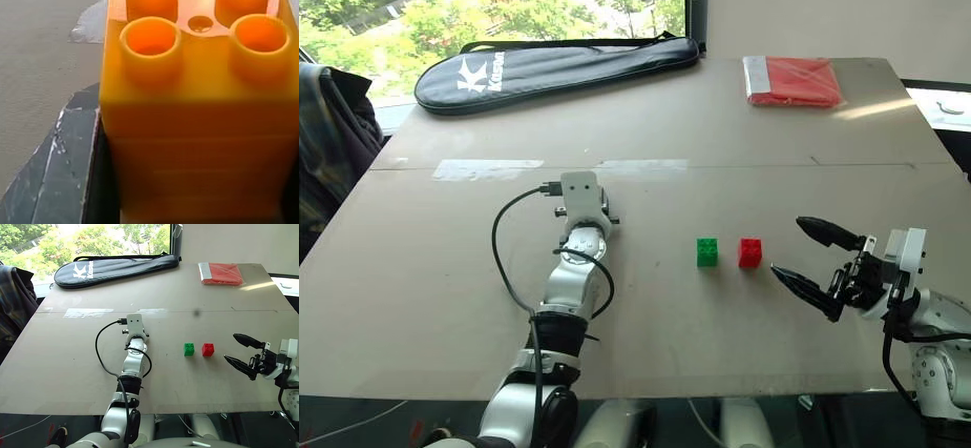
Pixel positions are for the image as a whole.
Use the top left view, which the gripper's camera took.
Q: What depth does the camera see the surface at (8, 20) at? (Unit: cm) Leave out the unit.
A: 15.6
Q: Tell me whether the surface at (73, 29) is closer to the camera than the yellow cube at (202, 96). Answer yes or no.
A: no
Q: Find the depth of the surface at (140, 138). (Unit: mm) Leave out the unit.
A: 73
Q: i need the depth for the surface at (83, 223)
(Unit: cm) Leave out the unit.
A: 6.1
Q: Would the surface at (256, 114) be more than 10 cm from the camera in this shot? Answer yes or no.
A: no
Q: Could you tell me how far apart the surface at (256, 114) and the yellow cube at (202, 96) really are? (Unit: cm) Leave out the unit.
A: 0.9
